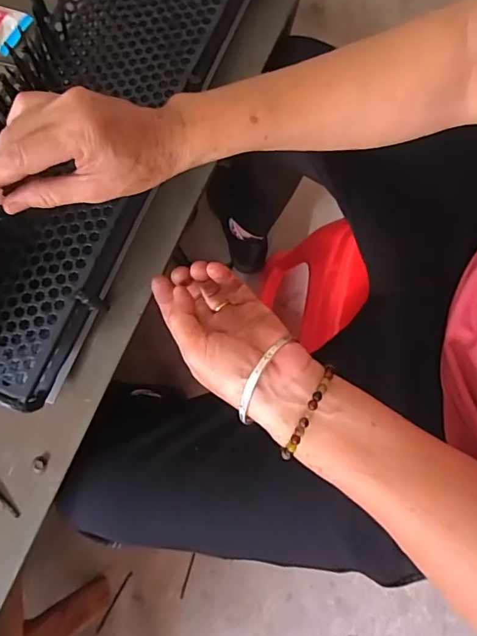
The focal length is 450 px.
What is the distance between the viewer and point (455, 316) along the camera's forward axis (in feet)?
1.198

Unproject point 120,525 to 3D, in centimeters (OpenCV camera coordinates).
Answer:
(-11.0, 18.4, 44.1)

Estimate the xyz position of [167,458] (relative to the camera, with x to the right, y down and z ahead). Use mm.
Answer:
(-66, 122, 431)

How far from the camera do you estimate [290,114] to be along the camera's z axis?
0.290m

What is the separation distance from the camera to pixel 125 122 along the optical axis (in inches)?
10.18

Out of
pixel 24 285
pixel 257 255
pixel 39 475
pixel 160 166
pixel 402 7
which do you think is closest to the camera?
pixel 160 166

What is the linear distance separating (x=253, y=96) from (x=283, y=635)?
0.958 m

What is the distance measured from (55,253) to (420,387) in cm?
34.3

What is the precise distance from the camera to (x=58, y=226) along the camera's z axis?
0.348 m

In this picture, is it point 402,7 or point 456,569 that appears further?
point 402,7

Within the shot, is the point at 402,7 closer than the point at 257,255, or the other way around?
the point at 257,255

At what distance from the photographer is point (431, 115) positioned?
1.019ft

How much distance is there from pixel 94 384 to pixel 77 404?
2.3 centimetres

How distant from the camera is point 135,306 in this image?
16.76 inches

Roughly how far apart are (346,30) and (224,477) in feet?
3.852

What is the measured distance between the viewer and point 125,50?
37.1 centimetres

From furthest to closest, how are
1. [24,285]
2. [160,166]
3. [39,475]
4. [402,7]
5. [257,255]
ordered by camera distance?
[402,7]
[257,255]
[39,475]
[24,285]
[160,166]

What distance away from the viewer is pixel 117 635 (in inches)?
35.52

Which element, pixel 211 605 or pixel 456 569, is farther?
pixel 211 605

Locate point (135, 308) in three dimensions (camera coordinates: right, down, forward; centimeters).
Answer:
(-9.8, -1.2, 42.6)

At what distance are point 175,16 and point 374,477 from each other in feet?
1.322

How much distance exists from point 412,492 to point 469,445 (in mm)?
78

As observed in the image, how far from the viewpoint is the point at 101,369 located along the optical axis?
41.8cm
